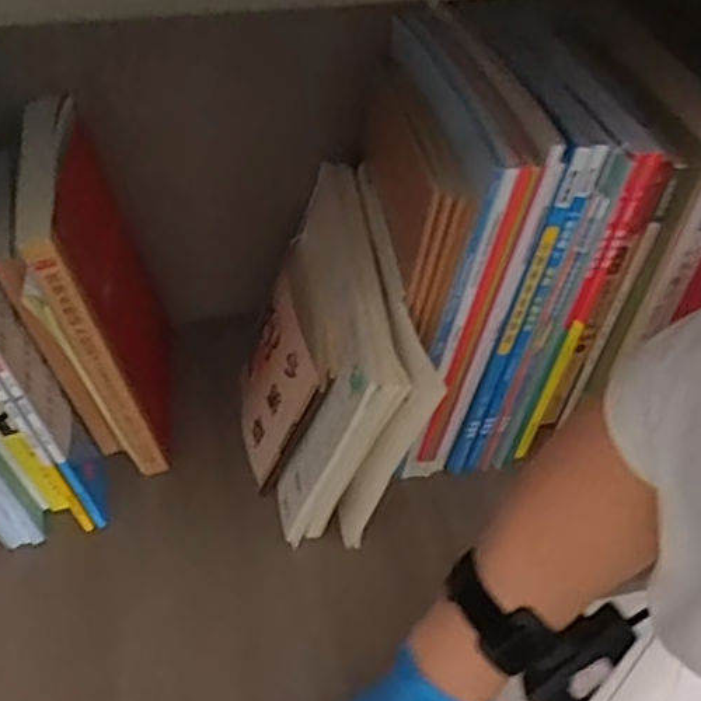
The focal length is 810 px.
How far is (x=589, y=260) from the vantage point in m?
0.503

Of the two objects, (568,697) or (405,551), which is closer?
(568,697)

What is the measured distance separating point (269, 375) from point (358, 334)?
4.54 inches

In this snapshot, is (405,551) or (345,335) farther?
(405,551)

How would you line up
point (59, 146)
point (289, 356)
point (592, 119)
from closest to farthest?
point (592, 119) → point (59, 146) → point (289, 356)

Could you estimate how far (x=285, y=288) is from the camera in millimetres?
619

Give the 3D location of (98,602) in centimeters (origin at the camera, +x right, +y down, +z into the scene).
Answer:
(-17.4, 17.4, 55.4)

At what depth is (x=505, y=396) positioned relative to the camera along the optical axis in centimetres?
58.0

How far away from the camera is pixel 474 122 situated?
1.588 feet

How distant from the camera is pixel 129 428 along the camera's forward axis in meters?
0.581

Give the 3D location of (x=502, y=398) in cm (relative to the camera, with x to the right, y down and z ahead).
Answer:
(10.9, 3.5, 58.2)

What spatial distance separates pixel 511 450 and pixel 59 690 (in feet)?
1.180

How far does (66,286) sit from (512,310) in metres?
0.277

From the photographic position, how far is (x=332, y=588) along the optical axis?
57.5cm

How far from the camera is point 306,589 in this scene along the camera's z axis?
22.55 inches

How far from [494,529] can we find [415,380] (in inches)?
6.69

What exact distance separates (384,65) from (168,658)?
0.446m

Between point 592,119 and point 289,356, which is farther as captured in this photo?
point 289,356

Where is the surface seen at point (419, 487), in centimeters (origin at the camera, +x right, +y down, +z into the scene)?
(5.4, 10.6, 62.7)

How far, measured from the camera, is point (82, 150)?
1.866 ft

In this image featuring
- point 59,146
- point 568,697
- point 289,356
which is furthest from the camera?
point 289,356

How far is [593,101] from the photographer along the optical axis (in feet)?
1.573

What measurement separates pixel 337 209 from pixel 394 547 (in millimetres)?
256
